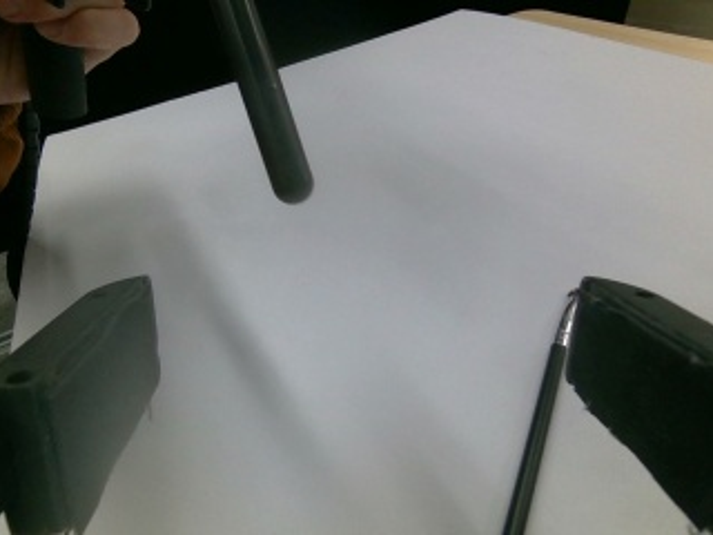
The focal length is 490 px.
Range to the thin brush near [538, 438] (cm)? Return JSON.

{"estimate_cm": 16.7}

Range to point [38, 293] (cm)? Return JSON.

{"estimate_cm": 26.9}

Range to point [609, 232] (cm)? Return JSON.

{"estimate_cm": 24.7}

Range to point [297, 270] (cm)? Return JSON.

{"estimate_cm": 25.6}

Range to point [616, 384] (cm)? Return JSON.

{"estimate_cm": 8.7}

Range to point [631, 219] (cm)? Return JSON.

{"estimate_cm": 25.2}

